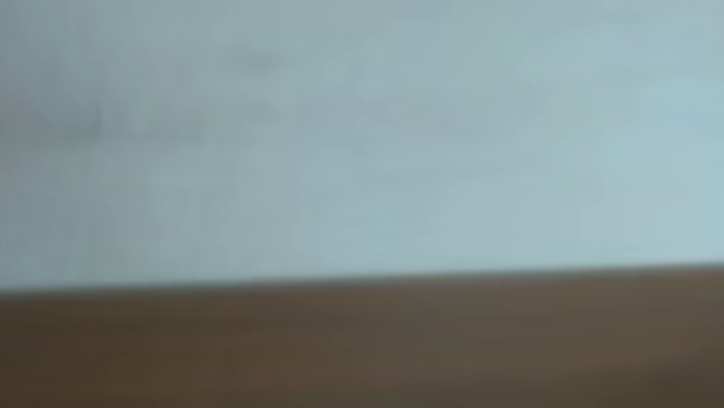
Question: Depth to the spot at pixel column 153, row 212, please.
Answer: Roughly 578 millimetres.

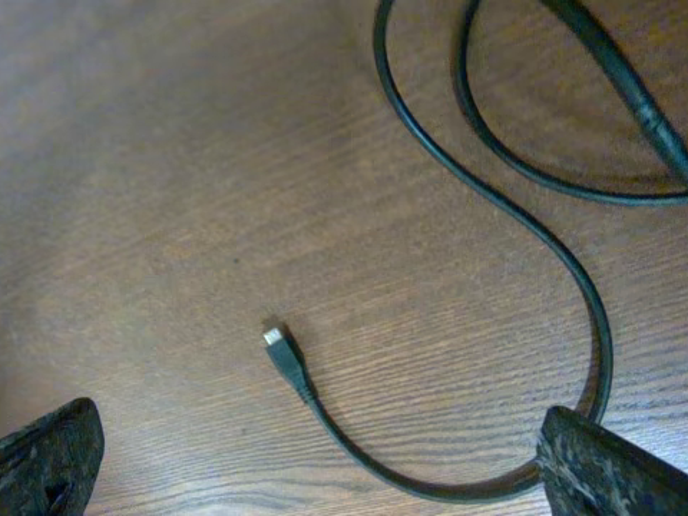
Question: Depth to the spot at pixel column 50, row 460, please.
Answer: Roughly 75 millimetres.

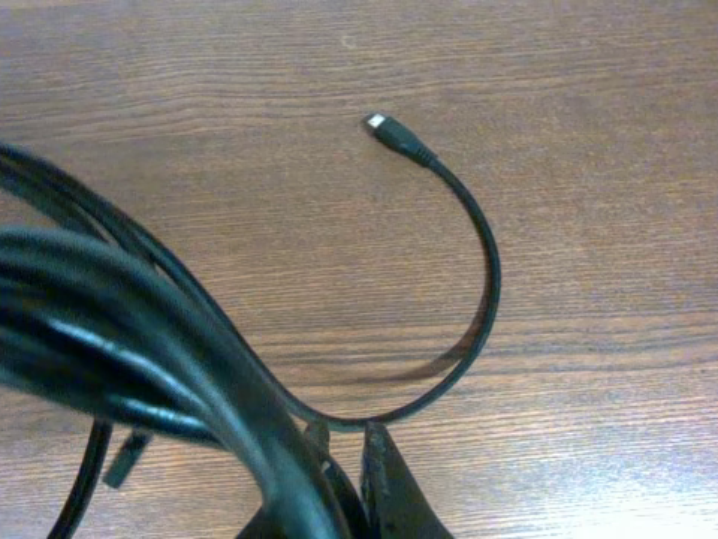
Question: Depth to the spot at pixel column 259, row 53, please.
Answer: Roughly 310 millimetres.

